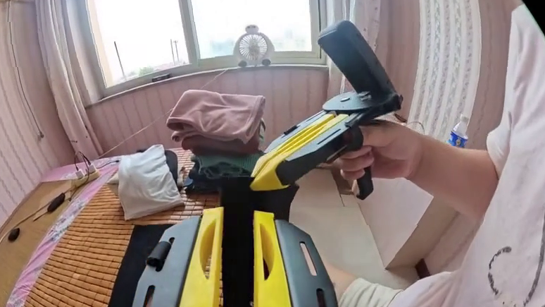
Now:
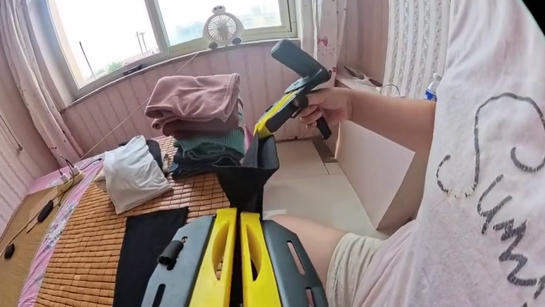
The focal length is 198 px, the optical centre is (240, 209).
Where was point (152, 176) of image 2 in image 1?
[165, 188]
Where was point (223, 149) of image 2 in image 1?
[240, 171]
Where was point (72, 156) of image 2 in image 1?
[91, 153]
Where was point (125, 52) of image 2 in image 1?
[157, 59]
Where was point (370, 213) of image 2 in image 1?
[381, 249]
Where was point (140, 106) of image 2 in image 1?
[164, 115]
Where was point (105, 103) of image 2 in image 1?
[130, 106]
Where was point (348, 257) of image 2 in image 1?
[355, 305]
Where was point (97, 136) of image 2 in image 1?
[118, 137]
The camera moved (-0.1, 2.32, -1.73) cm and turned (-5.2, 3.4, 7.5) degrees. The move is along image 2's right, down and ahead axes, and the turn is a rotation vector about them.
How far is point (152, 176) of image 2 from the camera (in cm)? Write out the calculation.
Match in image 1: (165, 188)
Lens distortion: too large to triangulate
Depth ≈ 72.4 cm
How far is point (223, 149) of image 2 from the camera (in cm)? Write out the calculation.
Match in image 1: (240, 171)
Lens distortion: small
Corrected for the turn = (240, 171) rotated by (5.2, -3.4, -7.5) degrees = (222, 153)
Disparity in y = 153 − 149 = 4 px, too small to triangulate
Depth ≈ 68.0 cm
